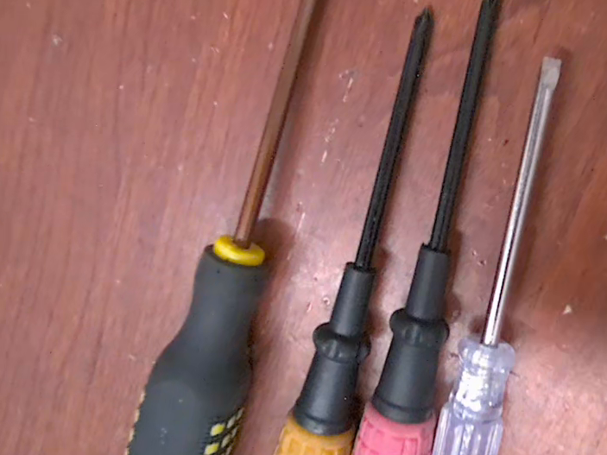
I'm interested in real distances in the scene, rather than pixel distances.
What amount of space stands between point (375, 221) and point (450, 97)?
37mm

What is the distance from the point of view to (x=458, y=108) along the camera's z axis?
0.144 meters

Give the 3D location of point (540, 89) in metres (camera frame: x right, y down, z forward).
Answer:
(0.057, -0.032, 0.132)

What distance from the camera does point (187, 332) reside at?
173mm

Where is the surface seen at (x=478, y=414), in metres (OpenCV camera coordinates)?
(0.046, 0.046, 0.148)

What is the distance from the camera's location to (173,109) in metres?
0.184

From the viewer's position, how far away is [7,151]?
21.0 centimetres

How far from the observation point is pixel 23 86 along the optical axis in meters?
0.204

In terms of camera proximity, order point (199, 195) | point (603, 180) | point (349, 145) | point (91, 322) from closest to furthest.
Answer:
1. point (603, 180)
2. point (349, 145)
3. point (199, 195)
4. point (91, 322)

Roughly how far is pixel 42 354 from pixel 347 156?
0.121 m

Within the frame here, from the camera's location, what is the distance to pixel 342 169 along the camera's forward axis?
16.4 centimetres

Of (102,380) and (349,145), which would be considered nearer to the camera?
(349,145)

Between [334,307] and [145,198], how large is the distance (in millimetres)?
64

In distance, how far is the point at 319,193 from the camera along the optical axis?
0.168 m

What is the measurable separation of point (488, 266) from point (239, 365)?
7.4 cm

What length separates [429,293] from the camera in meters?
0.149

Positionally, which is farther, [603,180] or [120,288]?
[120,288]
